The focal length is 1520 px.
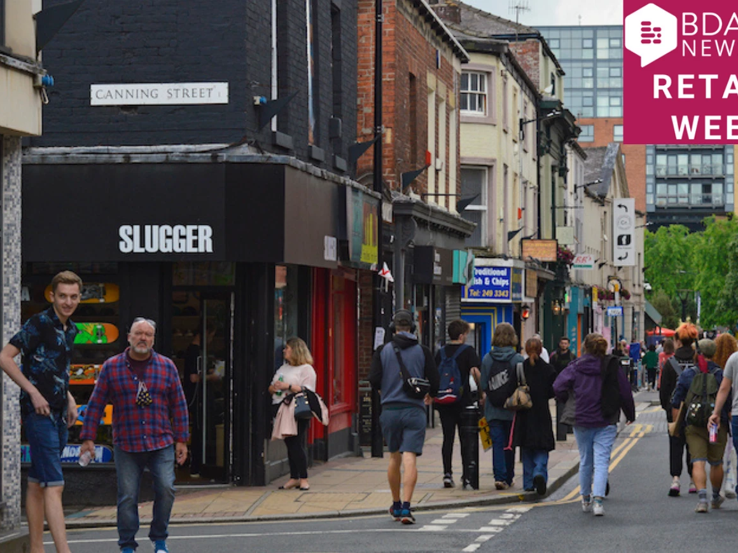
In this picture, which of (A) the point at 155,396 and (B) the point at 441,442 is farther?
(B) the point at 441,442

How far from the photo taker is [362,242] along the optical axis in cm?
2087

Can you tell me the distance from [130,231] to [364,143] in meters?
6.02

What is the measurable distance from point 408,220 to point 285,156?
25.0 ft

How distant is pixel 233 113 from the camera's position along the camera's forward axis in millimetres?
16461

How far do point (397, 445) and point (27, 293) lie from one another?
5.29 meters

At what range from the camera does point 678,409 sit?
49.3 feet

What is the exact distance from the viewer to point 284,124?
18.0 m

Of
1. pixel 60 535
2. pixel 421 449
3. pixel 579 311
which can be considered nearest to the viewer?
pixel 60 535

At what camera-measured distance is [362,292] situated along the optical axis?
23.9 meters

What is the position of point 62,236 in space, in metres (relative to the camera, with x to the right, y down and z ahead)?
(-3.29, -0.43, 16.18)

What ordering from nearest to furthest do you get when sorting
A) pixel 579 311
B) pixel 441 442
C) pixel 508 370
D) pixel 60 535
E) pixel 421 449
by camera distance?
pixel 60 535 → pixel 421 449 → pixel 508 370 → pixel 441 442 → pixel 579 311

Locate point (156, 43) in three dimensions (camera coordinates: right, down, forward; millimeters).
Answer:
(-2340, -2565, 16636)

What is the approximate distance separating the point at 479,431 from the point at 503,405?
113cm

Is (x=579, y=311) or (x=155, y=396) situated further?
(x=579, y=311)

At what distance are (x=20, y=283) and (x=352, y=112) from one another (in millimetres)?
10255

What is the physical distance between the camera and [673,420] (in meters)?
15.5

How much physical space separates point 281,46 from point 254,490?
5.32m

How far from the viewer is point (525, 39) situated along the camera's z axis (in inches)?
1935

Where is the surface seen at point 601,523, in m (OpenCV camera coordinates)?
(2.05, 2.18, 13.50)

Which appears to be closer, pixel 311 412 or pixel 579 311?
pixel 311 412

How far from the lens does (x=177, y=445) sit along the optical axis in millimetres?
10377

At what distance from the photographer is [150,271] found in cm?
1634
